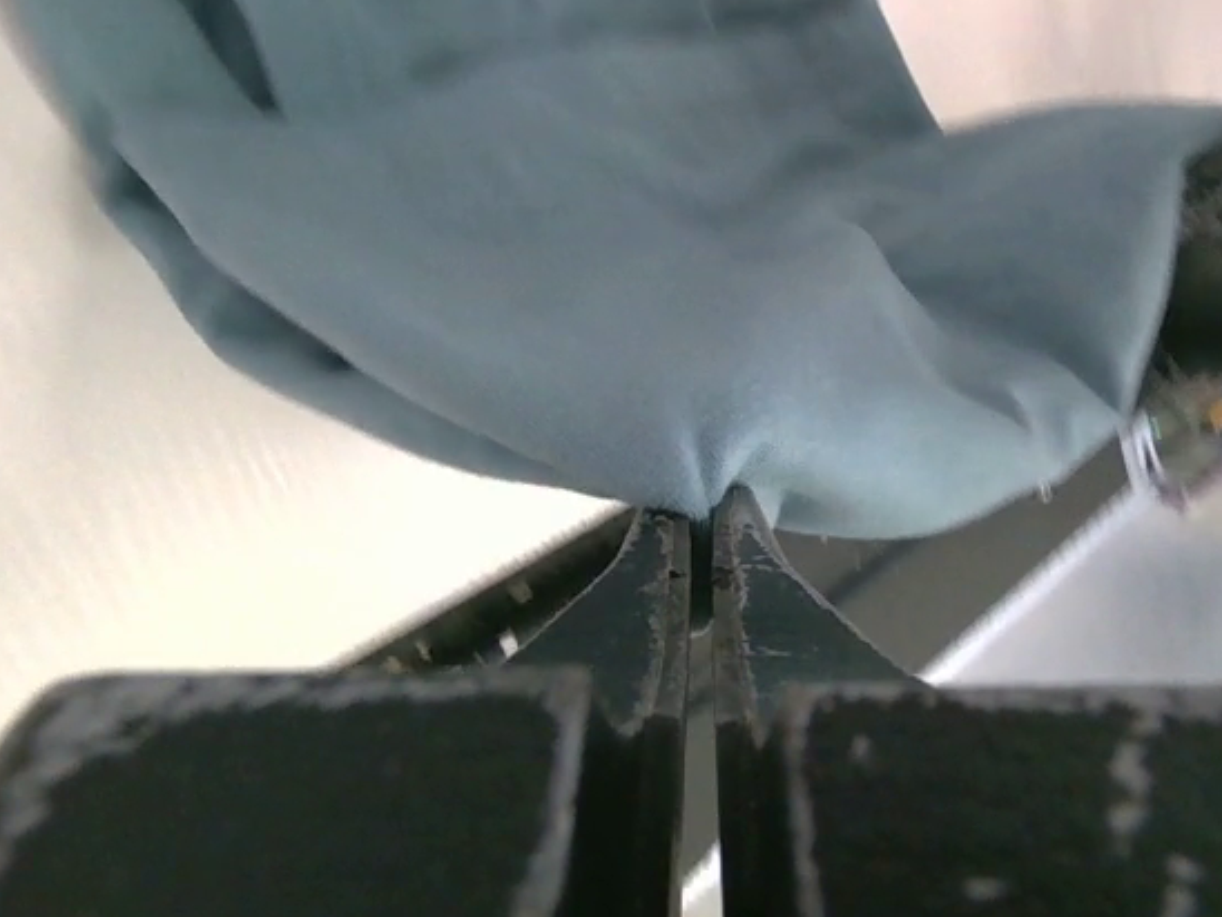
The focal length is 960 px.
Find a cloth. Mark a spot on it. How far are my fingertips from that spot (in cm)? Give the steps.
Where the fingertips would meet: pixel (707, 512), depth ≈ 14.9 cm
Cloth: pixel (542, 188), depth ≈ 27.3 cm
Forward = object depth − fingertip depth = 27.3 − 14.9 = 12.4 cm
Right of the fingertips ≈ -4.8 cm
Down from the fingertips ≈ -7.6 cm
Total distance = √(forward² + right² + down²) = √(12.4² + (-4.8)² + (-7.6)²) = 15.3 cm
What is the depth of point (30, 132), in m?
0.218
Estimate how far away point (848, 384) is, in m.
0.161
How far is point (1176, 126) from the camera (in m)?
0.261
